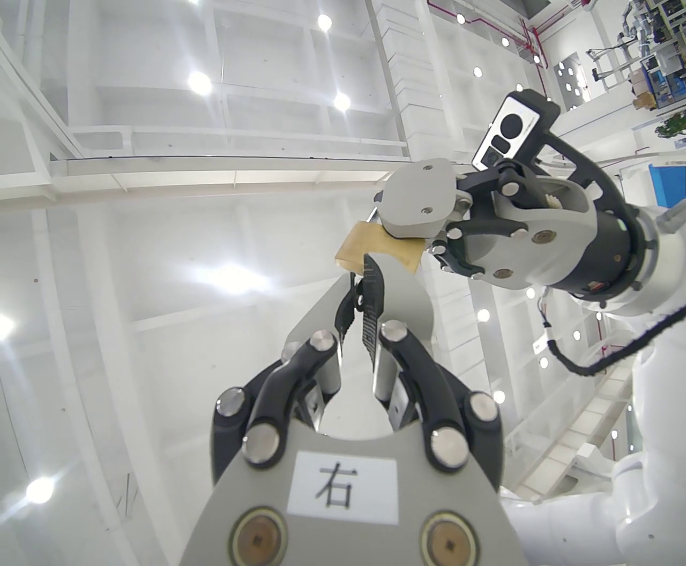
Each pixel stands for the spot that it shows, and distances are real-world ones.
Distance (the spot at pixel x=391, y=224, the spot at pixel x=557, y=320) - 618 cm
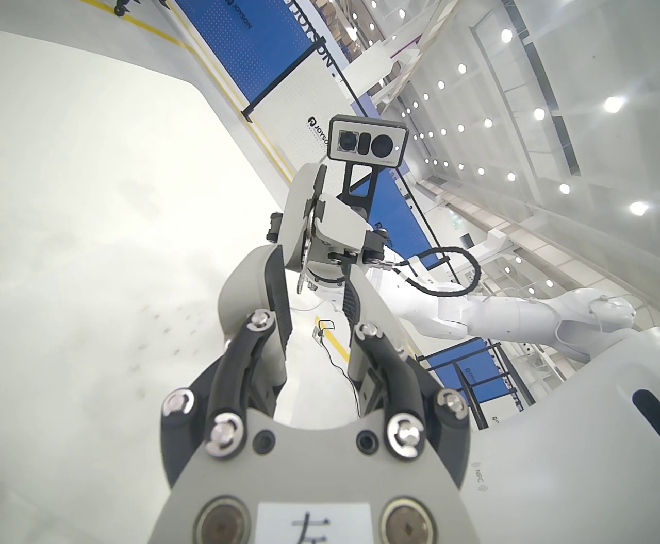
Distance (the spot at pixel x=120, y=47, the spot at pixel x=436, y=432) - 242 cm
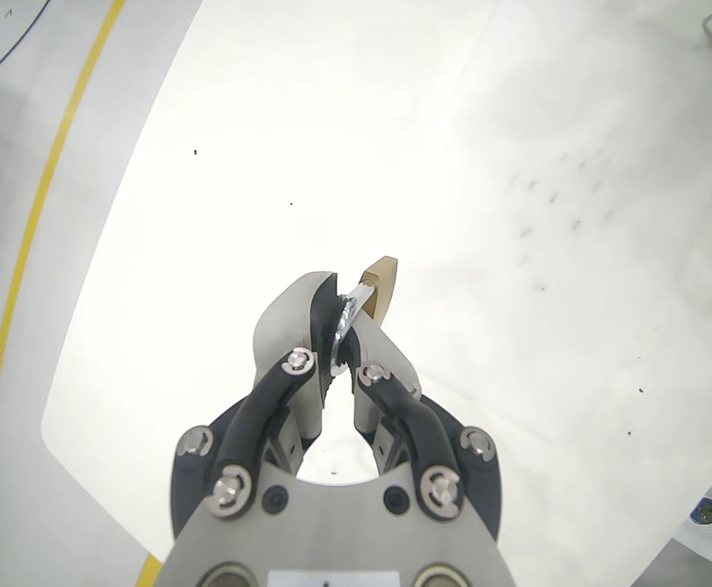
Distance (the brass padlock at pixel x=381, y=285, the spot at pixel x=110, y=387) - 34 cm
